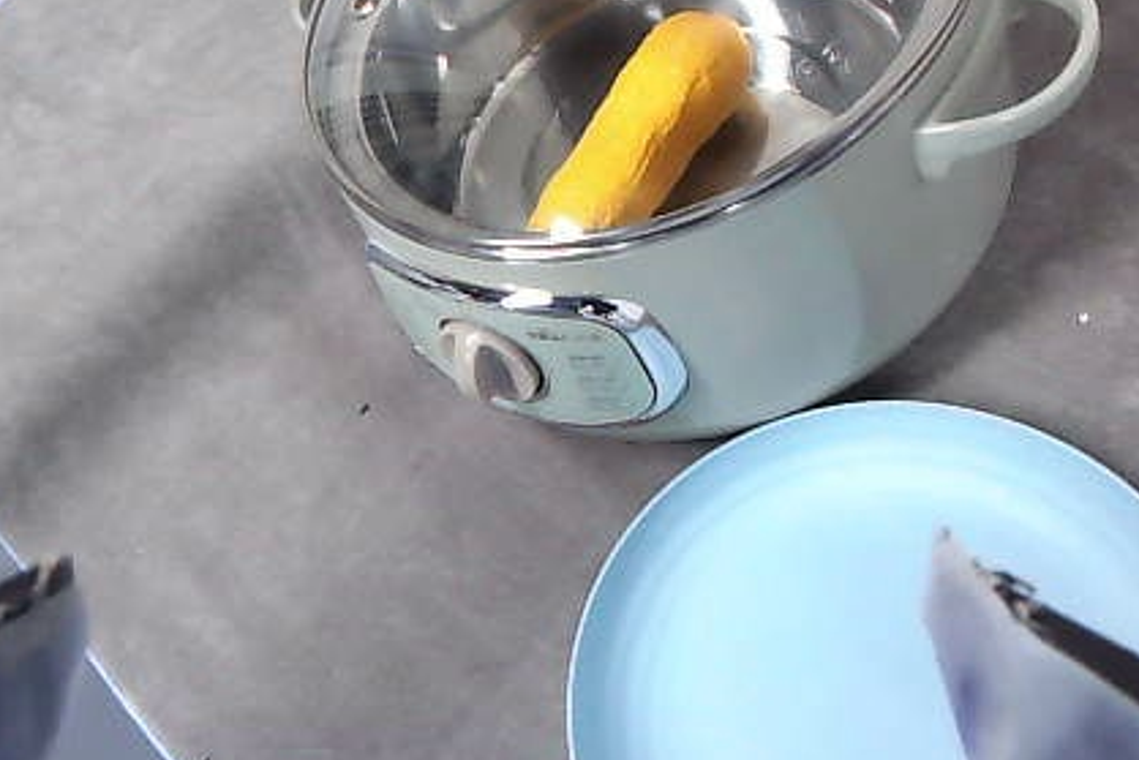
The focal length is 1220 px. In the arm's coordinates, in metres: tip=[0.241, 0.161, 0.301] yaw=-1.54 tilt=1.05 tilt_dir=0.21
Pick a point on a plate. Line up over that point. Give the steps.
Plate: at (908, 712)
Where the gripper would land: below the picture
Offset right in the picture ~ 0.043 m
Offset up in the picture ~ 0.084 m
Picture right, in the arm's axes = (cos(yaw), sin(yaw)) = (cos(-1.54), sin(-1.54)) = (0.031, -1.000)
Picture up, in the arm's axes = (-sin(yaw), cos(yaw)) = (1.000, 0.031)
Move = offset right * picture right + offset up * picture up = 0.043 * (0.031, -1.000) + 0.084 * (1.000, 0.031) = (0.085, -0.040) m
Goal = tip + move = (0.241, 0.161) + (0.085, -0.040) = (0.326, 0.121) m
Distance to move = sqrt(0.085**2 + (-0.040)**2) = 0.094 m
Lined up to begin with (within 0.02 m)? 0.094 >= 0.02, so no
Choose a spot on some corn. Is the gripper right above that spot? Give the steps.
Corn: at (641, 123)
Where the gripper would land: below the picture
Offset right in the picture ~ -0.011 m
Offset up in the picture ~ 0.278 m
Picture right, in the arm's axes = (cos(yaw), sin(yaw)) = (cos(-1.54), sin(-1.54)) = (0.031, -1.000)
Picture up, in the arm's axes = (-sin(yaw), cos(yaw)) = (1.000, 0.031)
Move = offset right * picture right + offset up * picture up = -0.011 * (0.031, -1.000) + 0.278 * (1.000, 0.031) = (0.278, 0.020) m
Goal = tip + move = (0.241, 0.161) + (0.278, 0.020) = (0.519, 0.181) m
Distance to move = sqrt(0.278**2 + 0.020**2) = 0.279 m
Lined up (within 0.02 m)? 0.279 >= 0.02, so no
